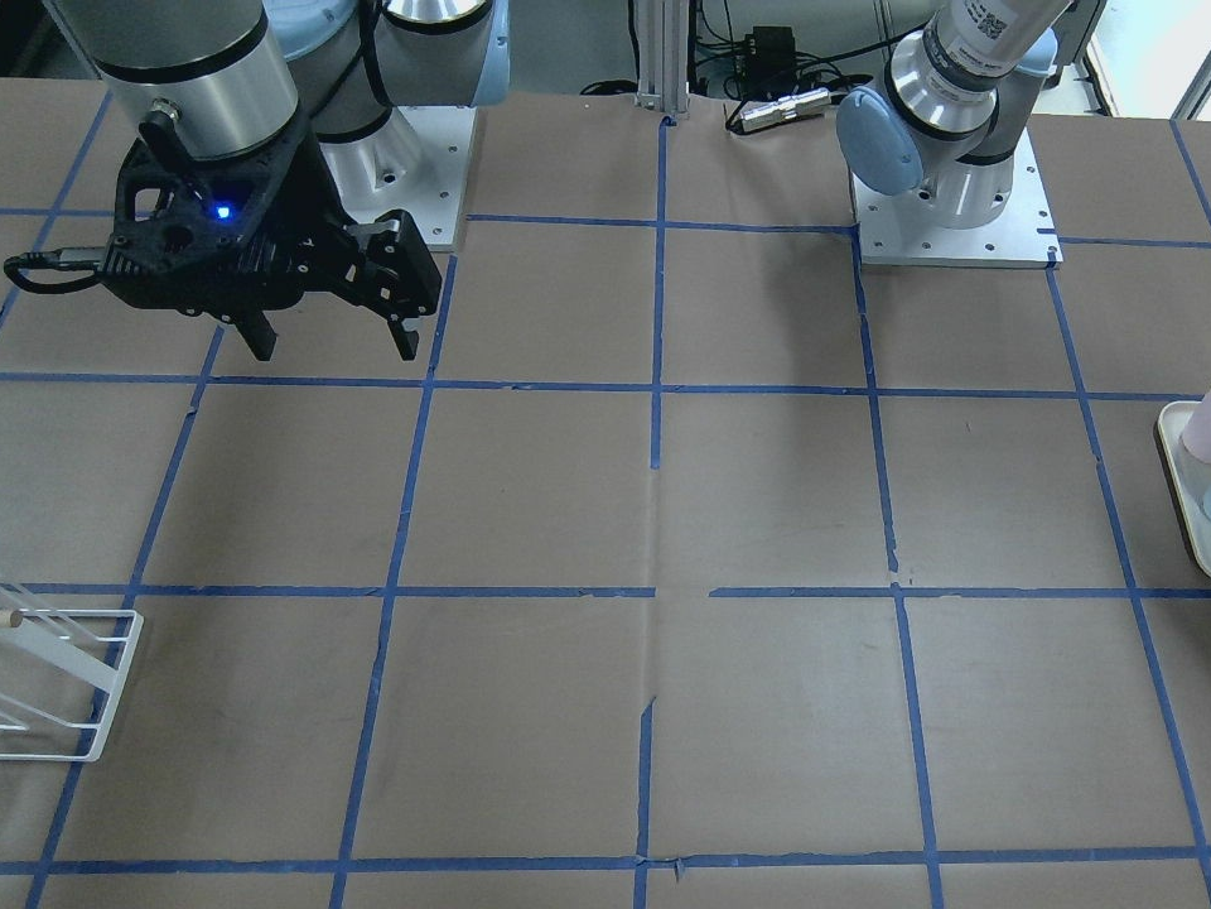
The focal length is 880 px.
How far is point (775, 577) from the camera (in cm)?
86.6
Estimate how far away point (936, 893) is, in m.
0.735
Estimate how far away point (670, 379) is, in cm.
97.9
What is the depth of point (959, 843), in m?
0.749
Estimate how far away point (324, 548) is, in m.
0.862
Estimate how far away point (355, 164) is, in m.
1.028
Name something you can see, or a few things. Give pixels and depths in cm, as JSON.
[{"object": "aluminium frame post", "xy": [664, 46], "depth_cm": 110.9}]
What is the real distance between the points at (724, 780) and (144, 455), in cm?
67.4
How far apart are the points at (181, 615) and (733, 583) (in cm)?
51.9
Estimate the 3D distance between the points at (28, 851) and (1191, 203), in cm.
142.1
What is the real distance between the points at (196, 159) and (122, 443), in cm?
64.0
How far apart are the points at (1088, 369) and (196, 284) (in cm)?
89.6
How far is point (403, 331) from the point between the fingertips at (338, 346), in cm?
5.4
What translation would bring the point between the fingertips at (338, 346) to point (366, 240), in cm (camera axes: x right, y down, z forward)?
5.0, -4.9, -7.9
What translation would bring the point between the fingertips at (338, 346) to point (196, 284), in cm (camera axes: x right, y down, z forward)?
1.1, -0.6, -17.1
